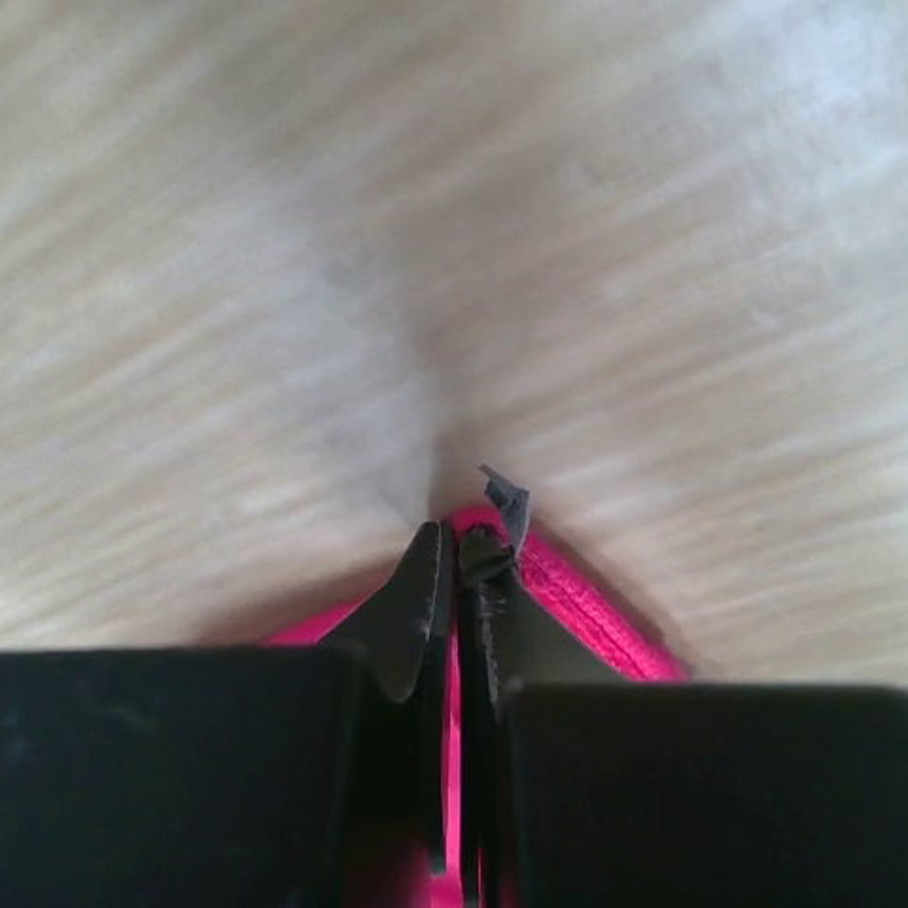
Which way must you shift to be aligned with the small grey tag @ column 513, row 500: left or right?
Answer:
right
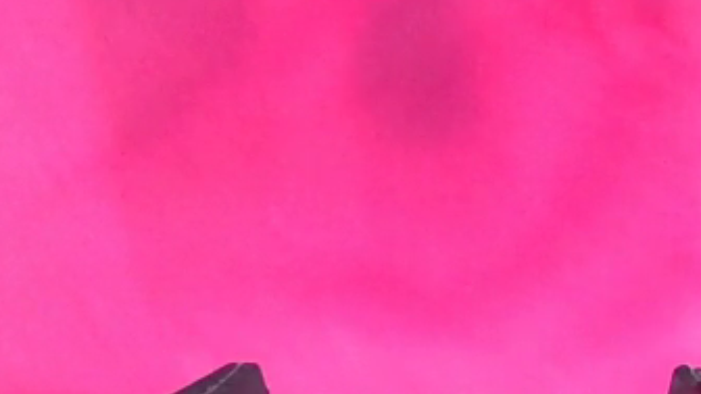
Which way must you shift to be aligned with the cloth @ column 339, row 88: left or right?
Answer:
left
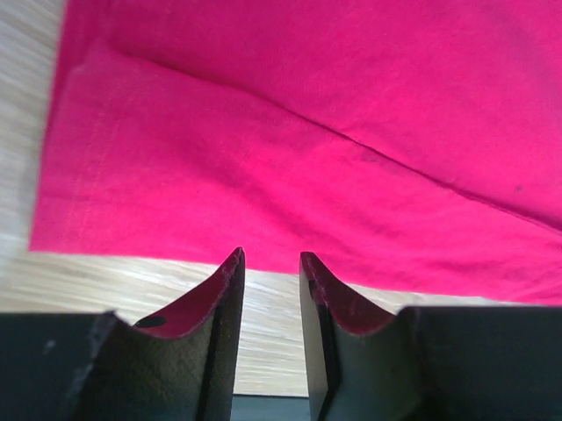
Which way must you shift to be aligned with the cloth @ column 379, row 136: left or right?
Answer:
right
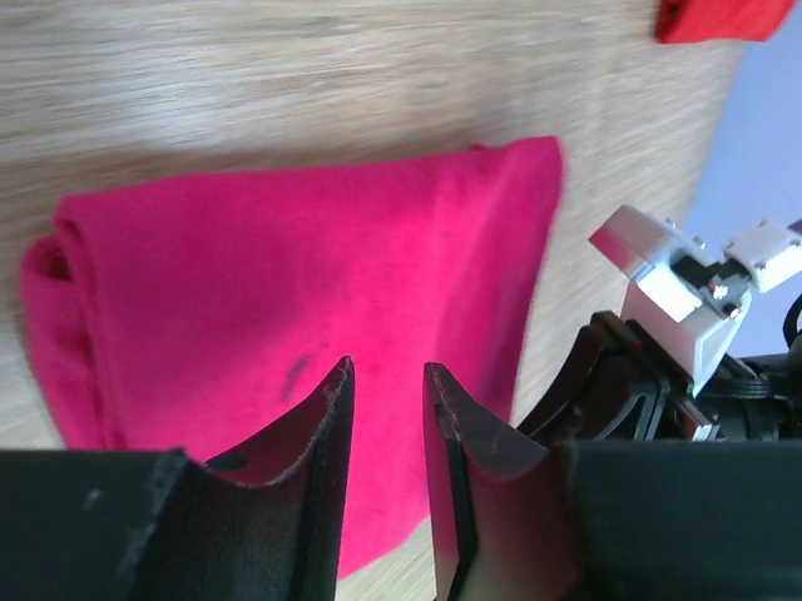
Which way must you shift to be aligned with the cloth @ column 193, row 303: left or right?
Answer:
left
